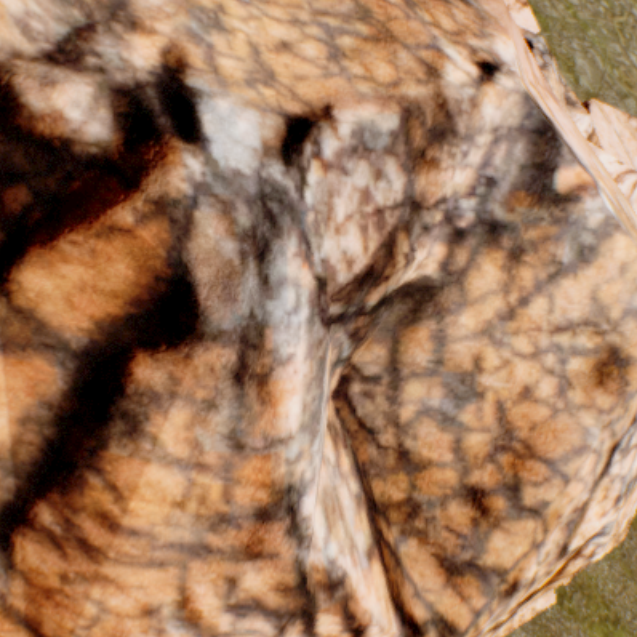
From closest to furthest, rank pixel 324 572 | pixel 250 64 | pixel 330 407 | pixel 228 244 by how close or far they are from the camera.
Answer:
1. pixel 228 244
2. pixel 250 64
3. pixel 324 572
4. pixel 330 407

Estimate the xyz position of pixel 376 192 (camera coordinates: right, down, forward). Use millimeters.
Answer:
(459, -997, 3948)

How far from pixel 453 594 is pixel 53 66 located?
17.6ft

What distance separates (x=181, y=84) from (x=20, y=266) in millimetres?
1547

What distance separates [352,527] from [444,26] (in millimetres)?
4428

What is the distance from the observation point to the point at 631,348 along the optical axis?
16.2 feet

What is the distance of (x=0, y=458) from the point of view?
3.55 m

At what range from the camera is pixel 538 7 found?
1943 cm

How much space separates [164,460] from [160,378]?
0.56m

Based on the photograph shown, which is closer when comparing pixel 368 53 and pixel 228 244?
pixel 228 244

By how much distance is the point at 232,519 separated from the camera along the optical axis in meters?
3.63

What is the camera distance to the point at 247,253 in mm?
3076

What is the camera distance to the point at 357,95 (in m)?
3.67

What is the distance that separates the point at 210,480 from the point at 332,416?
1617 millimetres

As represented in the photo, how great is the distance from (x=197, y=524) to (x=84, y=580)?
2.99 ft

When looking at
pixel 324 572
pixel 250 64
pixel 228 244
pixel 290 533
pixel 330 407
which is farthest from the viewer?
pixel 330 407

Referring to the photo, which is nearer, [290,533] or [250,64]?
[250,64]

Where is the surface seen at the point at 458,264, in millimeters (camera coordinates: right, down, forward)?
(1272, -503, 4623)

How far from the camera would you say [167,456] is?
332cm

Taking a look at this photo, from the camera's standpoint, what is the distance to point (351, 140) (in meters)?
3.61

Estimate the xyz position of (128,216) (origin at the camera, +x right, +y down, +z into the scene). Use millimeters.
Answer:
(-1091, -595, 2913)

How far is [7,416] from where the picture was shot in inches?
137

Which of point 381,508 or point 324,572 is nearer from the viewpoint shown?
point 324,572
